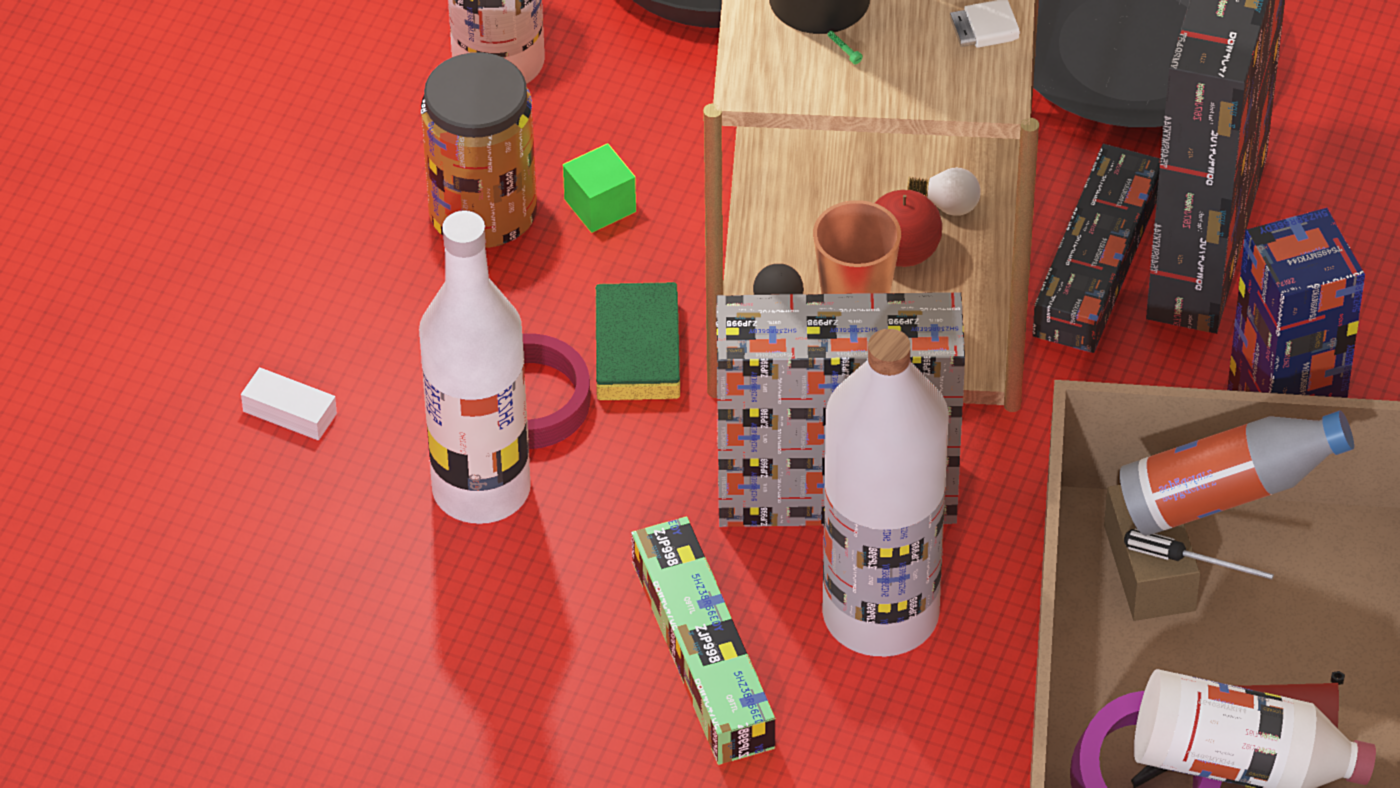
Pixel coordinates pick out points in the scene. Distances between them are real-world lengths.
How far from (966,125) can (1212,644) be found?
17.21 inches

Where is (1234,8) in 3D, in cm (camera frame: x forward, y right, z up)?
(380.7, 40.1, 28.9)

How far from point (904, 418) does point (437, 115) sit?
54.3cm

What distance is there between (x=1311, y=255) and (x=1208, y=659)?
31.0cm

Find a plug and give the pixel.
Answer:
(985, 24)

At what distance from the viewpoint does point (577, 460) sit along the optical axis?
3.91 meters

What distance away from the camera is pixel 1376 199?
160.34 inches

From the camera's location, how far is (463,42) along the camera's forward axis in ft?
13.53

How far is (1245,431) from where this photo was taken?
372.5 cm

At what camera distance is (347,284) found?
4.03 m

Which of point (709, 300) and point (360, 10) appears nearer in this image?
point (709, 300)

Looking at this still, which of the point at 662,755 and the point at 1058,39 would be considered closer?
the point at 662,755

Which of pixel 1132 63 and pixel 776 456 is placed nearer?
pixel 776 456

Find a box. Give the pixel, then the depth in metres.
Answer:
[1211,155], 3.829 metres

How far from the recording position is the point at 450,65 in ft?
13.04

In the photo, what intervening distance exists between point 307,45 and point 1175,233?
0.76 meters

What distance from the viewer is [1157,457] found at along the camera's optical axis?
3751 millimetres

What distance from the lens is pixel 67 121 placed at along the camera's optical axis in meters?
4.14

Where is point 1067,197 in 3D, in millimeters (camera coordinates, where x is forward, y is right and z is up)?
(4077, 295, 158)
